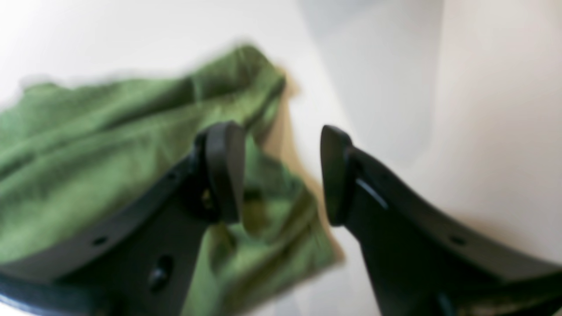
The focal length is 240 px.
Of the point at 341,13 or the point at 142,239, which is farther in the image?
the point at 341,13

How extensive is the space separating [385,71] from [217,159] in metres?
0.221

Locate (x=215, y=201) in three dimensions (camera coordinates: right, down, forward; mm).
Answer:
(-25, 16, 91)

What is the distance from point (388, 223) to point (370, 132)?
0.565 feet

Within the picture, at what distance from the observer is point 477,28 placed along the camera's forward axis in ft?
0.833

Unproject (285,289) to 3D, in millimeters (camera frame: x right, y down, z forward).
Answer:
(3, 107, 197)

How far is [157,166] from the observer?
20.5cm

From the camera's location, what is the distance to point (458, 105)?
231 mm

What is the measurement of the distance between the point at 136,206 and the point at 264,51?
0.731ft

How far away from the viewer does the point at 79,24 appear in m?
0.264

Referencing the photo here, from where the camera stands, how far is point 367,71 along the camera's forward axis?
0.243m

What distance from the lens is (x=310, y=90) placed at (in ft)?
0.783

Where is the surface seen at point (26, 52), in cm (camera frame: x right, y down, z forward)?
(-27.7, -11.5, 25.5)

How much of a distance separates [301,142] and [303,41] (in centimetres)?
11.3

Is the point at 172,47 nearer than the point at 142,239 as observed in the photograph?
No

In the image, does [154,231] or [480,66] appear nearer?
[154,231]

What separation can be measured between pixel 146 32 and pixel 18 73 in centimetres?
14.1

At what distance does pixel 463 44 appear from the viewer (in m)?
0.249

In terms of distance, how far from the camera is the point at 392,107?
23.2 centimetres

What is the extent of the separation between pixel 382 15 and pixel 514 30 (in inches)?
5.55

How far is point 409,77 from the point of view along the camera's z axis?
24.0 cm
